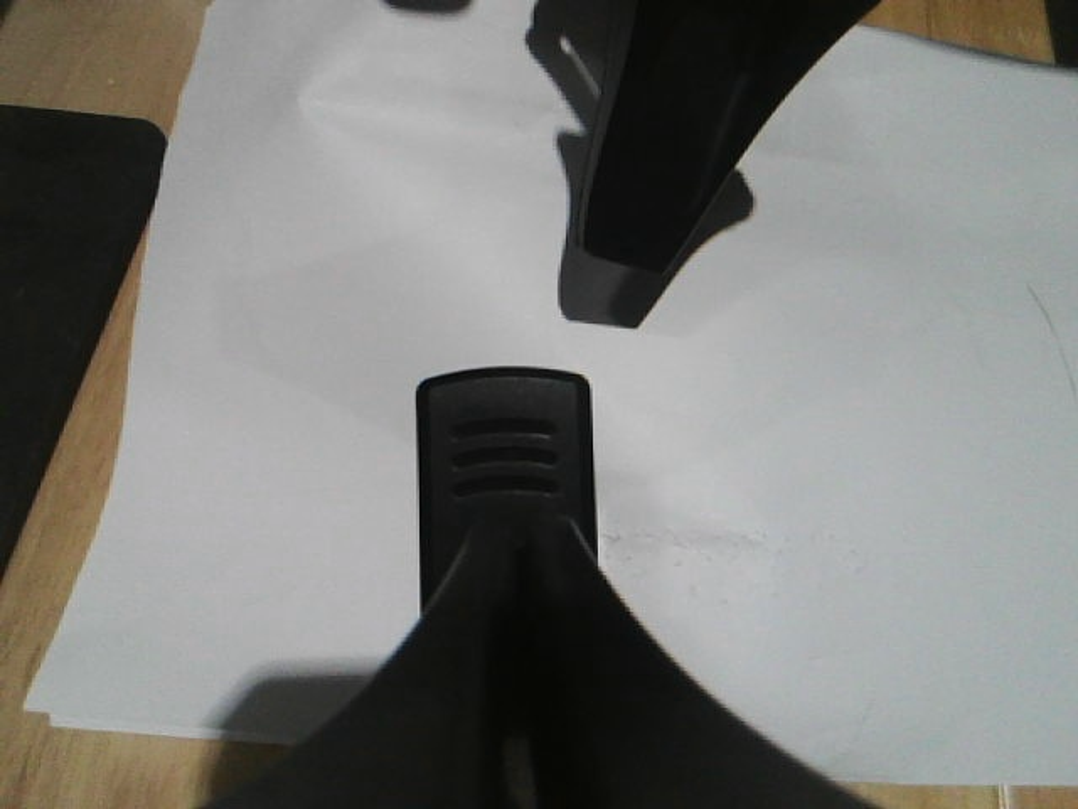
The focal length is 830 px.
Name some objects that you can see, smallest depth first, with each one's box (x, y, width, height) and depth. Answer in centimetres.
1. black plastic part: [416, 367, 180, 236]; 14.3 cm
2. black plastic part: [561, 0, 317, 325]; 17.3 cm
3. white paper sheet: [27, 0, 1051, 784]; 22.5 cm
4. black plastic part: [0, 106, 165, 465]; 27.0 cm

